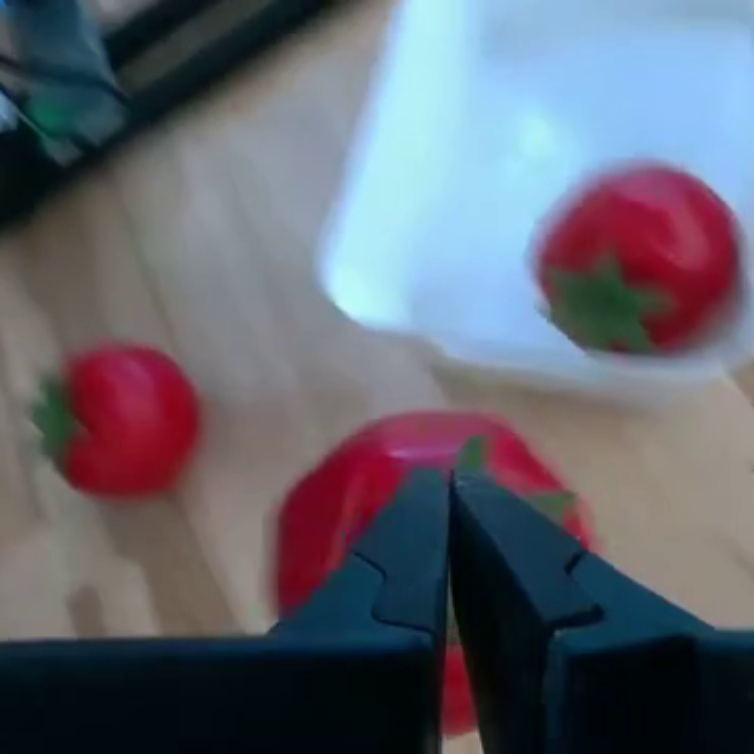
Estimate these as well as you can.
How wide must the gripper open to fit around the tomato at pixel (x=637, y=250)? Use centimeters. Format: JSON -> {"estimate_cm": 6.2}
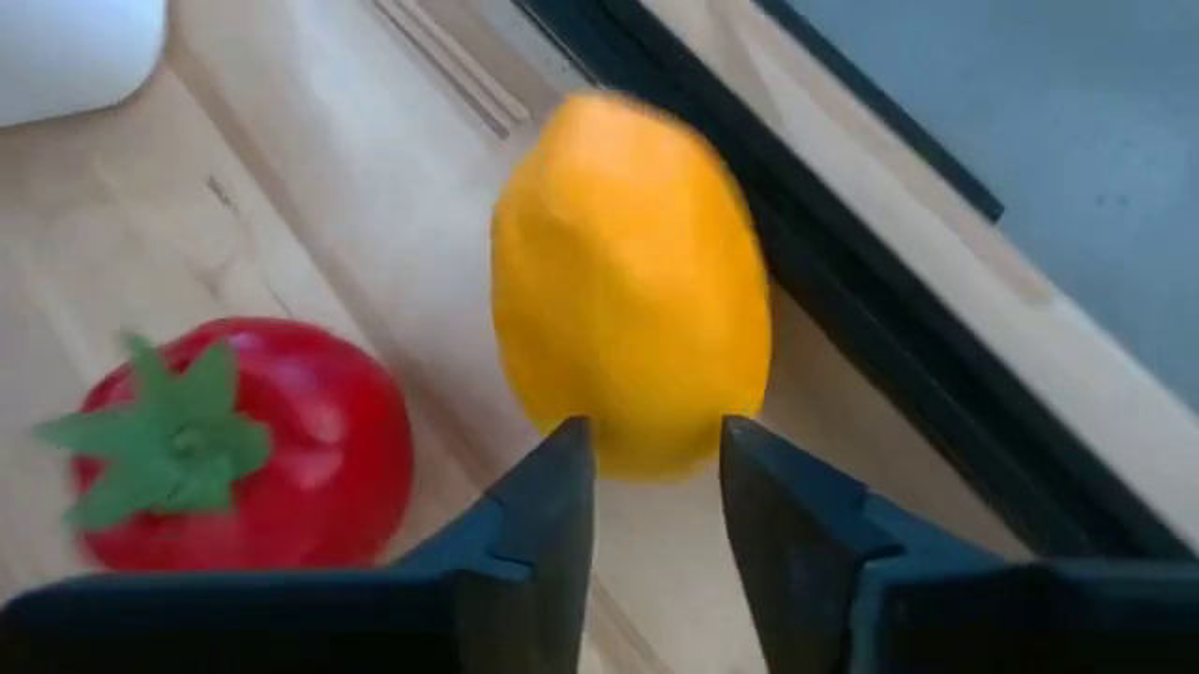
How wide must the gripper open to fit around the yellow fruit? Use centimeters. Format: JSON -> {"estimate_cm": 5.4}
